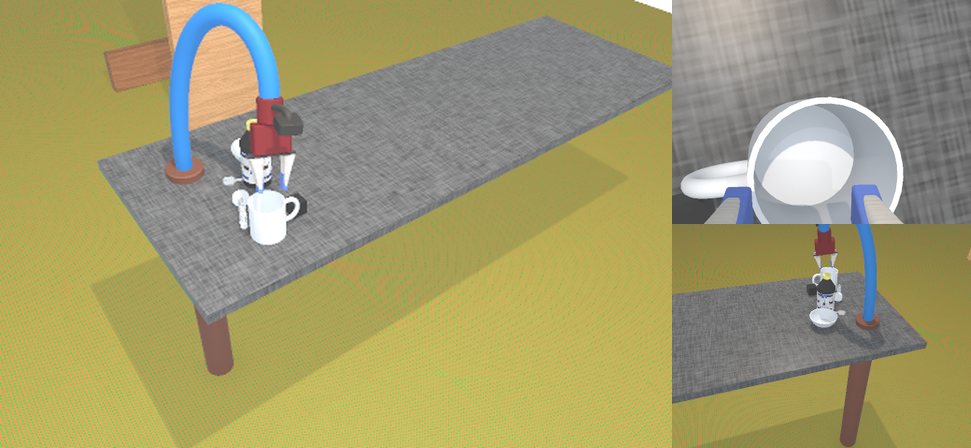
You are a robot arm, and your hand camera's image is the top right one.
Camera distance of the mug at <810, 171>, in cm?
I'd estimate 26.4 centimetres.
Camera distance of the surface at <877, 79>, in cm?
I'd estimate 27.6 centimetres.
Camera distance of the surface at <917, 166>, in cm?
I'd estimate 28.2 centimetres.
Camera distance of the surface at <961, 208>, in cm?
I'd estimate 28.9 centimetres.
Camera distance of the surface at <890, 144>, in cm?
I'd estimate 18.9 centimetres.
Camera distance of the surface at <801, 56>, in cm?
I'd estimate 26.6 centimetres.
